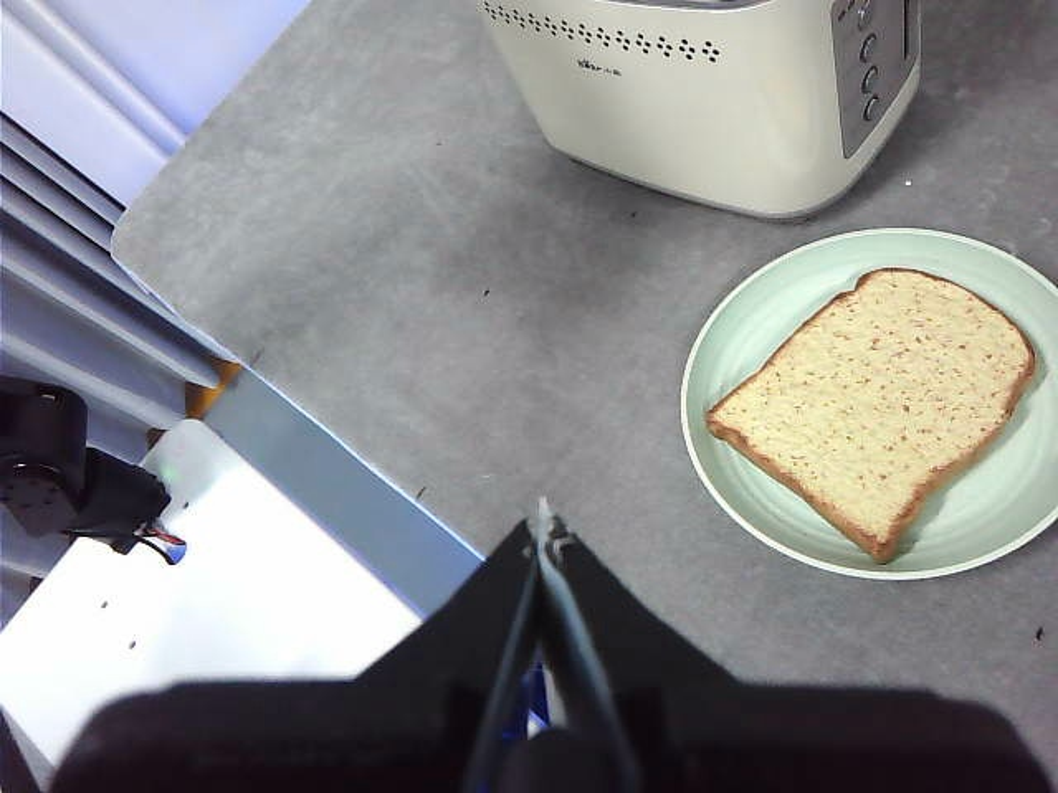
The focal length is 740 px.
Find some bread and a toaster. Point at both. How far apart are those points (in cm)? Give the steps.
Bread: at (898, 380), depth ~ 38.5 cm
Toaster: at (744, 106), depth ~ 38.6 cm
Offset in the image plane ~ 16.2 cm
Depth offset = 38.6 - 38.5 = 0.1 cm
Straight-line distance = sqrt(offset in the image plane**2 + depth offset**2) = sqrt(16.2**2 + 0.1**2) = 16.2 cm
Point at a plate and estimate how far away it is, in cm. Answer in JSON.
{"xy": [1000, 503], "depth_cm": 35.4}
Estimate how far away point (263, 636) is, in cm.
49.0
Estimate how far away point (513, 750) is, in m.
0.076
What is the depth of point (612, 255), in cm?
51.9
